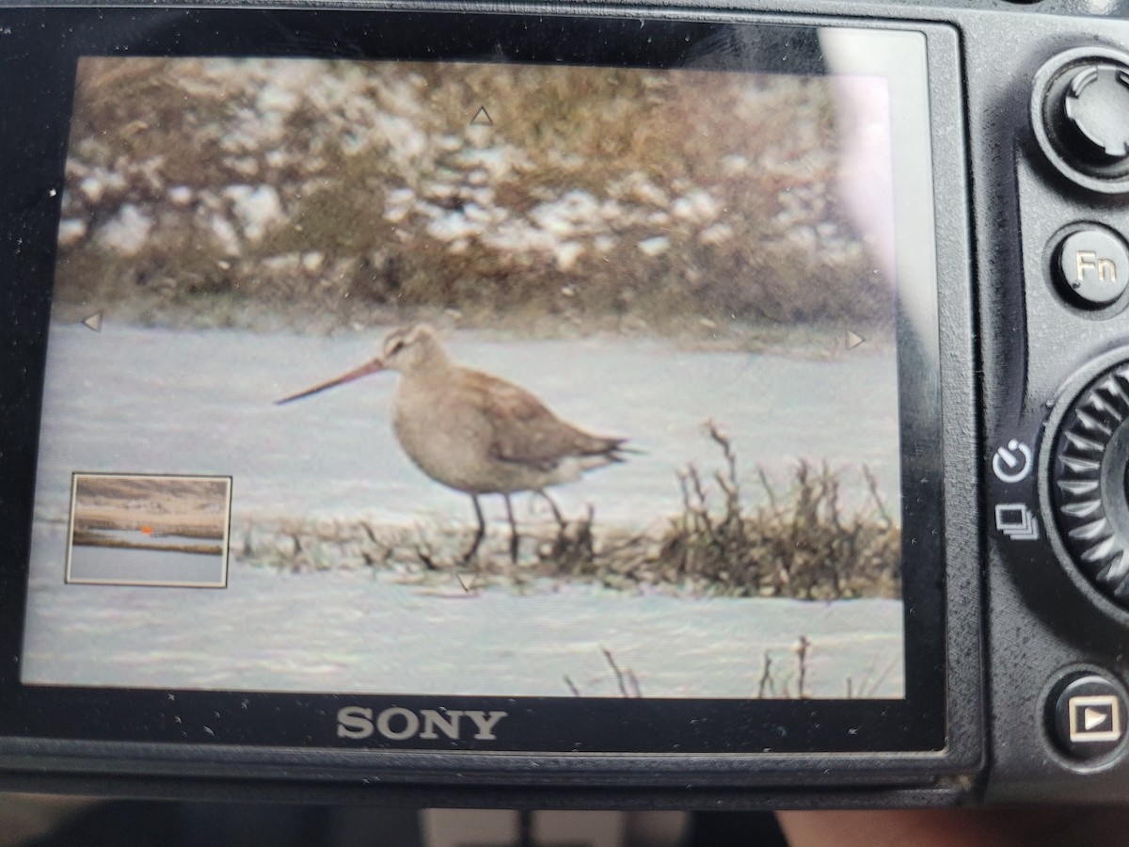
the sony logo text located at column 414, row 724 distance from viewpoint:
0.066 m
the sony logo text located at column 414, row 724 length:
0.012 m
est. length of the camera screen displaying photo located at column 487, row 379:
0.064 m
